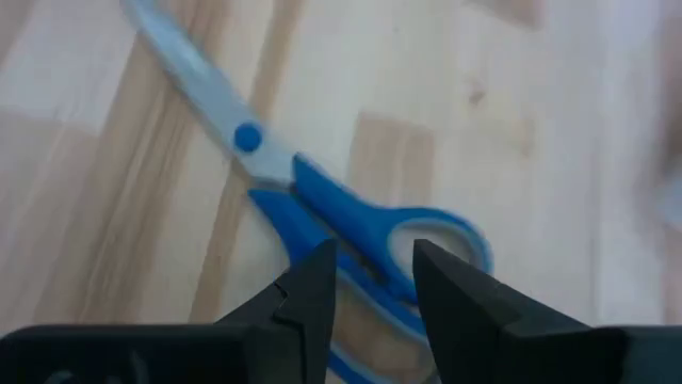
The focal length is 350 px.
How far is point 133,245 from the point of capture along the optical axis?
4.63 inches

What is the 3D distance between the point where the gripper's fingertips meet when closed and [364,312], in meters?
0.033

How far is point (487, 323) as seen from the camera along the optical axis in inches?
2.44

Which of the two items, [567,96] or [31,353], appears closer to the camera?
[31,353]

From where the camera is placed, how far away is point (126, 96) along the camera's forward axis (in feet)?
0.412

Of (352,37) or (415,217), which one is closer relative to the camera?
(415,217)

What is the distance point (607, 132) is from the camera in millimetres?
192

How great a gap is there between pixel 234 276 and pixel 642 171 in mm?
224

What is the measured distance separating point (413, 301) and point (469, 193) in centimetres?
6.1

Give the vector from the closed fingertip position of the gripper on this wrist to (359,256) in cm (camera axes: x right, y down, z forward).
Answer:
(-0.4, 0.5, 2.0)

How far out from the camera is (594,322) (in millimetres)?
166

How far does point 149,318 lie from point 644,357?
127 millimetres

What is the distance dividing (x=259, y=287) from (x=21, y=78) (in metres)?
0.109

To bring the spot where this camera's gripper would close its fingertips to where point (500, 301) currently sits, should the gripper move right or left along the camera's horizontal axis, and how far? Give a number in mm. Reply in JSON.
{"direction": "right", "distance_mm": 20}

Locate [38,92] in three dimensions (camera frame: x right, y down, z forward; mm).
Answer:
(-105, -35, 118)

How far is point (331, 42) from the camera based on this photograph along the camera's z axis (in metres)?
0.154

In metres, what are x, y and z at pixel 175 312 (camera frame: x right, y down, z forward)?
(-0.057, 0.040, 0.118)

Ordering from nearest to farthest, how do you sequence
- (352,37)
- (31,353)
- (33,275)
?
(31,353)
(33,275)
(352,37)

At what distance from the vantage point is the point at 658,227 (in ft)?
0.617

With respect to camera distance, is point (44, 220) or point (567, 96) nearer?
point (44, 220)

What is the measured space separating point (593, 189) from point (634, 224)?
1.25 inches

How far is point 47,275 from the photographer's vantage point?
0.109 metres

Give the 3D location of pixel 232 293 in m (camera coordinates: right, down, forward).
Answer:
(-0.039, 0.036, 0.124)

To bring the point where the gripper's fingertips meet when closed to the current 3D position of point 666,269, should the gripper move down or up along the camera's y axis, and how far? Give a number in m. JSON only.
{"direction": "down", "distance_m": 0.022}

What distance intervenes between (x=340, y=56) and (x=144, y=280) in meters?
0.118

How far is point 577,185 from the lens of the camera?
0.179m

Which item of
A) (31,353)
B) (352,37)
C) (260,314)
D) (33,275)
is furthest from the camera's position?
(352,37)
